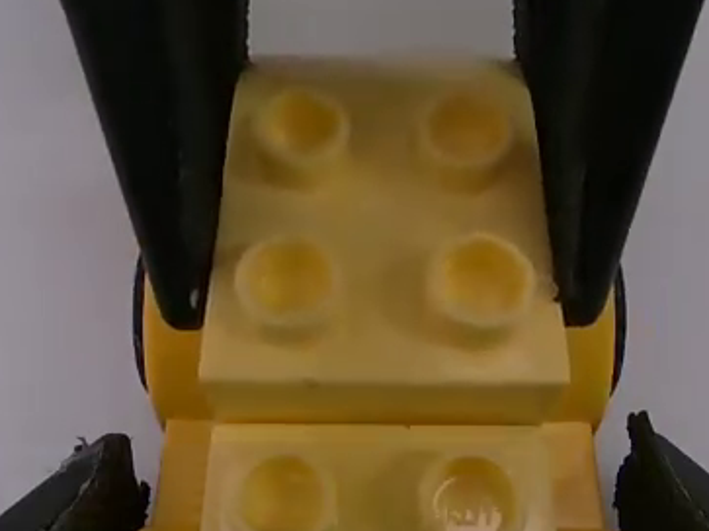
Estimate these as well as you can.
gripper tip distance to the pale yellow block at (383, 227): 0.038 metres
